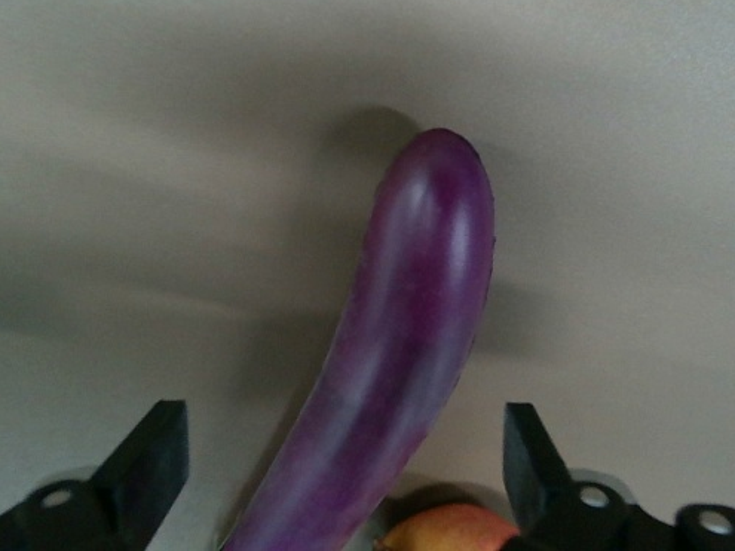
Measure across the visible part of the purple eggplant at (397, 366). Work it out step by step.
Actual size ~ 3.7 cm
Opposite edges: (333, 339), (451, 390)
Apparent size = sqrt((451 - 333)**2 + (390 - 339)**2) = 129 px
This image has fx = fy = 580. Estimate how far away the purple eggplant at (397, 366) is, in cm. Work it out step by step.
Distance from the camera = focal length * actual size / apparent size = 580 * 3.7 / 129 = 16.6 cm
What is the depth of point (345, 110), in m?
0.170
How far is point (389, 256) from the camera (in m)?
0.151
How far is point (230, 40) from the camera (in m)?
0.159
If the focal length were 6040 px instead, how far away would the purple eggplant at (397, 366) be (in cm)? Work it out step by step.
Distance from the camera = focal length * actual size / apparent size = 6040 * 3.7 / 129 = 173.2 cm
